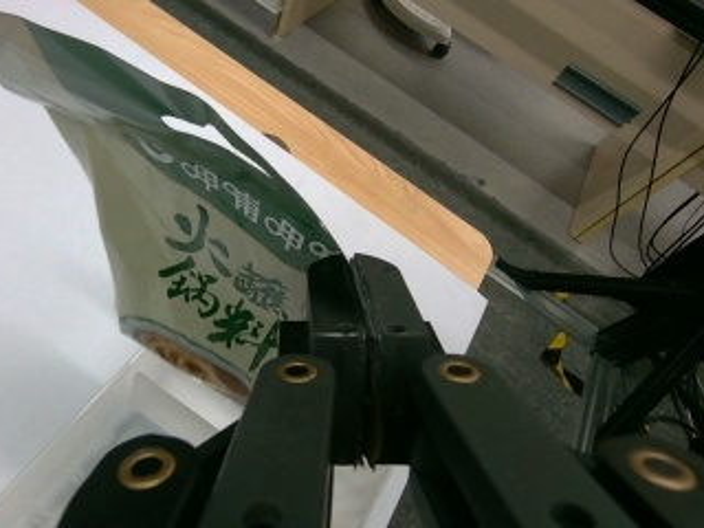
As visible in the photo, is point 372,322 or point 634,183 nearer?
point 372,322

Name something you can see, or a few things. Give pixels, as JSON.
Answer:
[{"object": "pouch", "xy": [216, 265]}]

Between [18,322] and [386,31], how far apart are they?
1.790 meters

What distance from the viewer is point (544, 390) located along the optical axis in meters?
1.234

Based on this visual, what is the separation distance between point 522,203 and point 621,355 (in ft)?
1.722

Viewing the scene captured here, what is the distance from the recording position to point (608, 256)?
5.223ft

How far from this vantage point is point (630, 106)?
4.175 feet

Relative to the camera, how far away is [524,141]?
175.0 centimetres

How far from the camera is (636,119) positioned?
128.7 cm

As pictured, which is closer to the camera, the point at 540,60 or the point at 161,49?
the point at 161,49

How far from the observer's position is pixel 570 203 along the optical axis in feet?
5.452

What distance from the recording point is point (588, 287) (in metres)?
1.274

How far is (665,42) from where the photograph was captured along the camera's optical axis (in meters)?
1.147

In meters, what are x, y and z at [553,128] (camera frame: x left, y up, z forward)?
(-0.749, 0.508, 1.864)

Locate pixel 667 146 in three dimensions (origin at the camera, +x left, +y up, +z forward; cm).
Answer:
(-79.8, 30.0, 128.8)

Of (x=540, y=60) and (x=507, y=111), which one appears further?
(x=507, y=111)

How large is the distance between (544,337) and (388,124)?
780 millimetres

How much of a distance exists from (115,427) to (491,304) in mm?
1157
